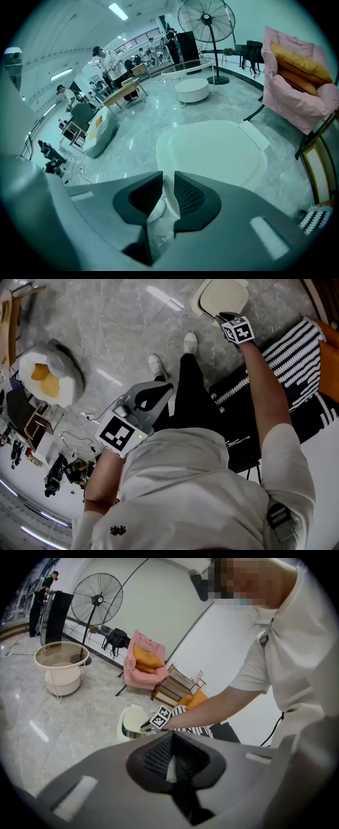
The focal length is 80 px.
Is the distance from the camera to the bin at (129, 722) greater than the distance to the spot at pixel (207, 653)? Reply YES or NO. NO
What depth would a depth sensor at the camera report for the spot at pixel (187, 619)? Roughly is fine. 1.28 metres
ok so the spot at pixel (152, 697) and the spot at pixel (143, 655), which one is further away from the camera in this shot The spot at pixel (152, 697)
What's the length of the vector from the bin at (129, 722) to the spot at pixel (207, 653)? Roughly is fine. 1.69 metres
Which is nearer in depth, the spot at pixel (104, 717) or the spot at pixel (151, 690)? The spot at pixel (104, 717)
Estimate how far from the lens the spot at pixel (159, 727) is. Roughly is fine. 0.38 metres
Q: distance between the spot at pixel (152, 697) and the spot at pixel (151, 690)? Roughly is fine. 0.19 metres
